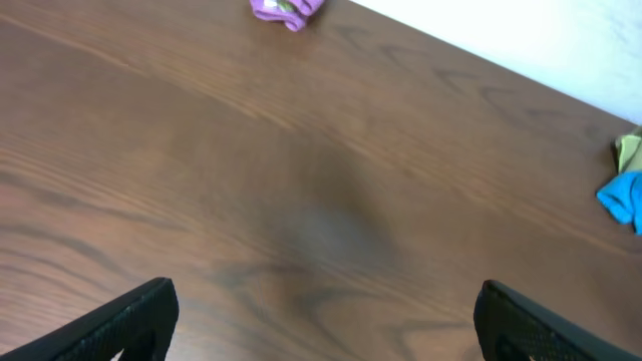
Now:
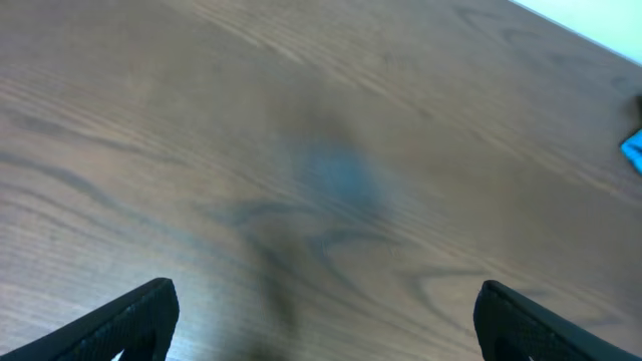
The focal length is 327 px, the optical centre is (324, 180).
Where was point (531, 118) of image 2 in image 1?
[509, 172]
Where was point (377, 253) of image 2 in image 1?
[363, 309]
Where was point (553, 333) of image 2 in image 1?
on the gripper
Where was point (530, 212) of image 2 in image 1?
[510, 263]
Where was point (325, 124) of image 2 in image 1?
[314, 187]
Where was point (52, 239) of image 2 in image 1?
[64, 305]
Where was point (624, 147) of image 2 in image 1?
[600, 196]
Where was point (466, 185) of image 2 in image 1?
[448, 239]
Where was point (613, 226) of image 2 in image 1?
[592, 274]
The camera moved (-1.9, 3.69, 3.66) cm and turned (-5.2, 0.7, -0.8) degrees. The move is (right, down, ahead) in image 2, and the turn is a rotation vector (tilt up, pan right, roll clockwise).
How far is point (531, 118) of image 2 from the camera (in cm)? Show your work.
Match in image 1: (509, 172)
Lens distortion: small
Corrected for the turn = (509, 172) rotated by (5.2, -0.7, 0.8) degrees = (505, 145)
Shift in y = 145 - 118 = 27 px
Pixels from centre = 145 - 180 = -35 px
Depth = (focal length * move down - pixels from centre * move ahead) / shift = (327 * 3.69 - (-35) * 3.66) / 27 = (1206.63 - (-128.1)) / 27 = 1334.73 / 27 = 49.4 cm
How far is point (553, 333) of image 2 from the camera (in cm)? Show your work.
Match in image 1: it moves with the camera, so can't triangulate
Depth: about 6.4 cm
